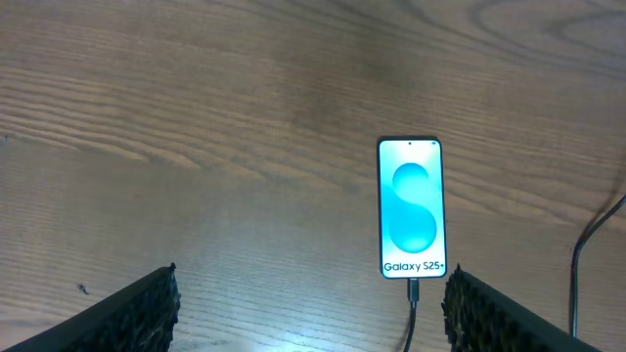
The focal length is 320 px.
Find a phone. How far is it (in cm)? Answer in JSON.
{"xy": [412, 204], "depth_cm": 36.1}
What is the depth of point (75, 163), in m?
0.35
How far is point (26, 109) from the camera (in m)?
0.35
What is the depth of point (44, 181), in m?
0.34
